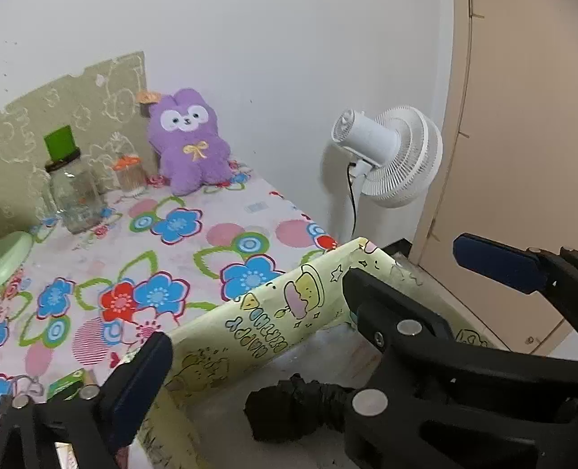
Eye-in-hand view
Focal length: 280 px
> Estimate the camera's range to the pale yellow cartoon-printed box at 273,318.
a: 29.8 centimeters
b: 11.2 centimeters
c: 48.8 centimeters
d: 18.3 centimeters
d
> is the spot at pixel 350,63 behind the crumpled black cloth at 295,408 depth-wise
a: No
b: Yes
b
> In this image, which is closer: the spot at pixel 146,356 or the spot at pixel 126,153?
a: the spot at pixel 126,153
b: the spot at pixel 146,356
b
